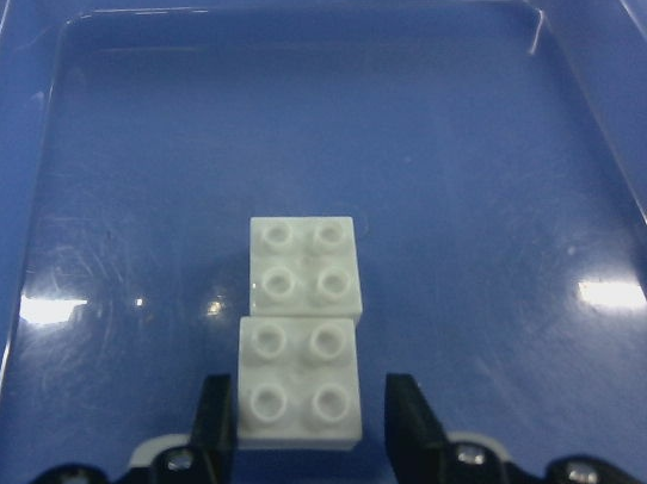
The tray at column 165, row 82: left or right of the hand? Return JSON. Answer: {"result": "left"}
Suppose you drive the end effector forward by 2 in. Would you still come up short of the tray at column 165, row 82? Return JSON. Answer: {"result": true}
